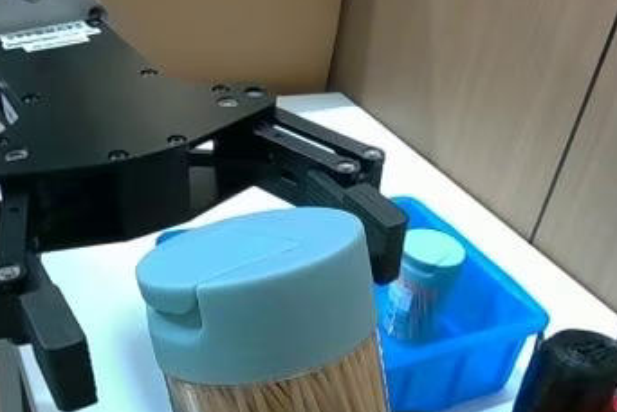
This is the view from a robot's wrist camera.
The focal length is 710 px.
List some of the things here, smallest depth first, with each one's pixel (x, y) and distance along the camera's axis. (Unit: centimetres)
- small teal-lidded container: [432, 261]; 51.0 cm
- blue plastic bin: [486, 320]; 53.7 cm

